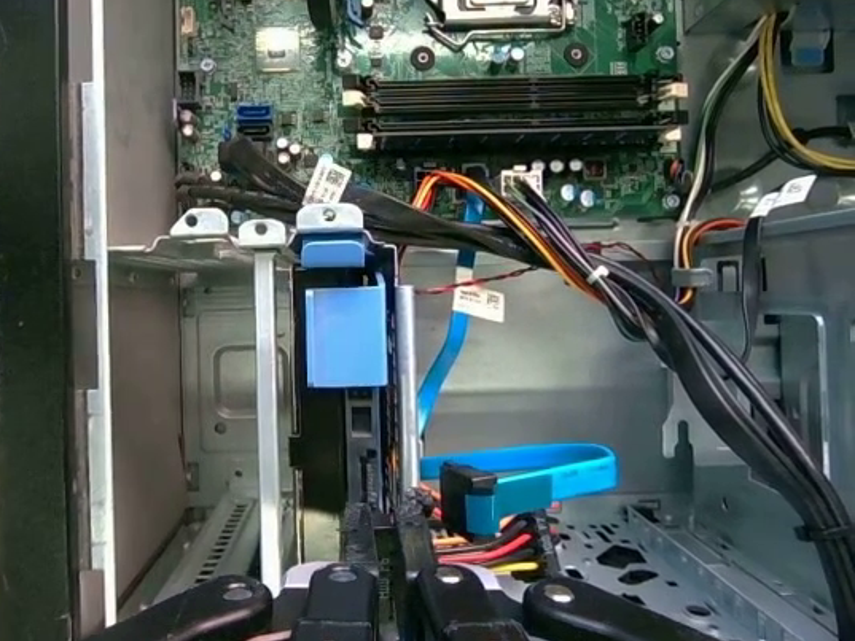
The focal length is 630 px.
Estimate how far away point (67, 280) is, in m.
0.151
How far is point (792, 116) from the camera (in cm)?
31.4
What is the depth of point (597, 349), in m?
0.323
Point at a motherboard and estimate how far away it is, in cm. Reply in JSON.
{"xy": [403, 38], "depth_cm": 30.7}
